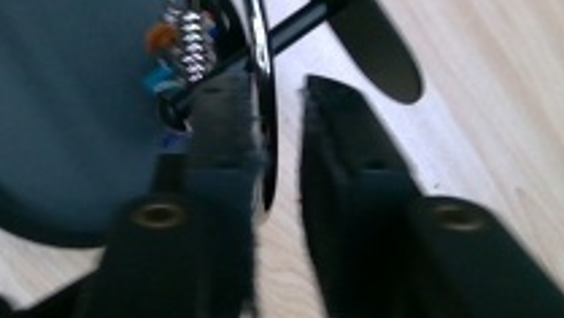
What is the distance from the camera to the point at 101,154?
0.286 meters

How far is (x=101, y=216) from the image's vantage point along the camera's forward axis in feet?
0.953

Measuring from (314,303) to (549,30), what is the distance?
204 millimetres

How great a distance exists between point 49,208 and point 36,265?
0.030m

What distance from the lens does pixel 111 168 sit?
0.288 meters

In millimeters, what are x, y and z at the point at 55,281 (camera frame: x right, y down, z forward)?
(-114, 61, 291)

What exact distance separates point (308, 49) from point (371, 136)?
227mm

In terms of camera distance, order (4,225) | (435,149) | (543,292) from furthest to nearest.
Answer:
(435,149)
(4,225)
(543,292)

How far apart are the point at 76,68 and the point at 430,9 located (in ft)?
0.627

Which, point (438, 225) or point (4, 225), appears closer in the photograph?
point (438, 225)

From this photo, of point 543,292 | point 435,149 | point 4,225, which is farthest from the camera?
point 435,149

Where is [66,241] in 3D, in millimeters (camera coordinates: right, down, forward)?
(-108, 41, 288)

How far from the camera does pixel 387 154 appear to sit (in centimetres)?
8.4

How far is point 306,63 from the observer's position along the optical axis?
0.310m

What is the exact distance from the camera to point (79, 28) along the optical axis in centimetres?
27.5

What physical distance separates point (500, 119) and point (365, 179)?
290 millimetres

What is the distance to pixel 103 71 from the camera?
28.1 cm

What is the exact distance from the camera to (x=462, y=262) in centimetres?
6.6

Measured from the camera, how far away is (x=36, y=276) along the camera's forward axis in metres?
0.288

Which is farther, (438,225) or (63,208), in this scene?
(63,208)

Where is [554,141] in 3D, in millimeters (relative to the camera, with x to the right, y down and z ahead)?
(157, -11, 356)
